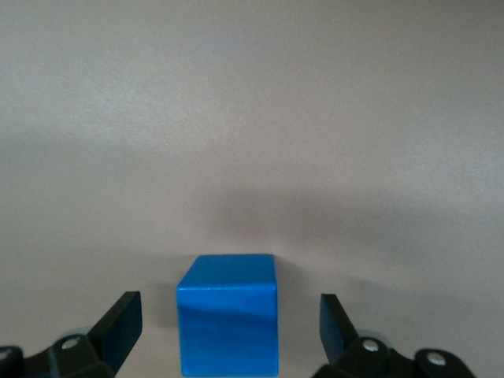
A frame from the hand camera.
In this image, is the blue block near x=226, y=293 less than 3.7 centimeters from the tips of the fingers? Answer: Yes
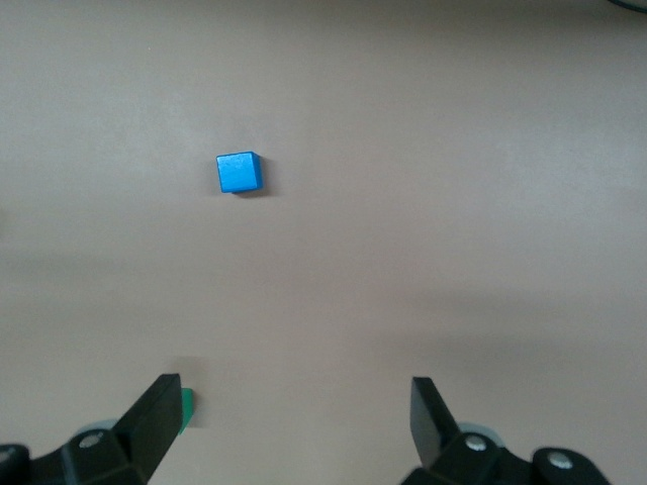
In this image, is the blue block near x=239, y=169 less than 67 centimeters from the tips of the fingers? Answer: Yes
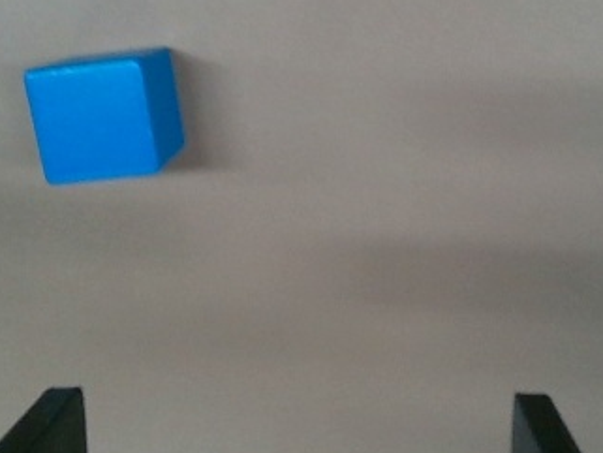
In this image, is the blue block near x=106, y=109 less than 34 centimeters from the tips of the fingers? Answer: Yes
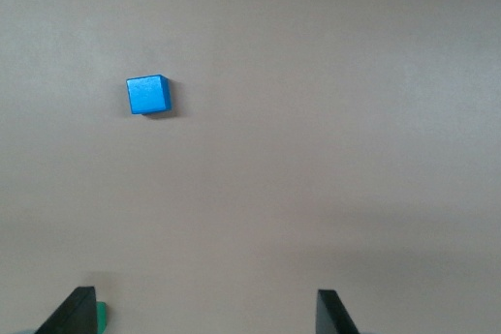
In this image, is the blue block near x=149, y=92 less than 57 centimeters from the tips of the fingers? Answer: Yes
